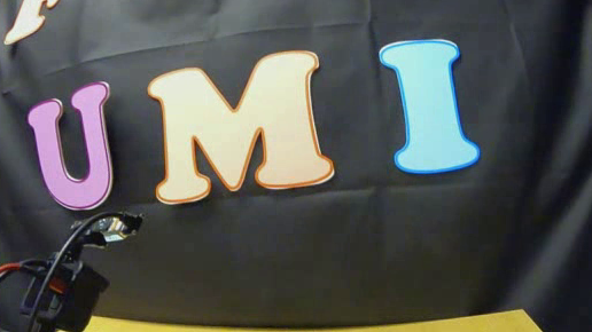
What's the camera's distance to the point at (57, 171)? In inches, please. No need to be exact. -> The depth is 31 inches.
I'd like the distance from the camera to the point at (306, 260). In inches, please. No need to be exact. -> Somewhere near 28 inches.
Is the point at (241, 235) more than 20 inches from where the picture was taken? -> Yes.
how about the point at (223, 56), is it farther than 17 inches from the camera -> Yes.
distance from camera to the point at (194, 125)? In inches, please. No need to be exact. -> The point at (194, 125) sits about 30 inches away.
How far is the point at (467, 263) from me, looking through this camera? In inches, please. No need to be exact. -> The camera is 26 inches from the point at (467, 263).
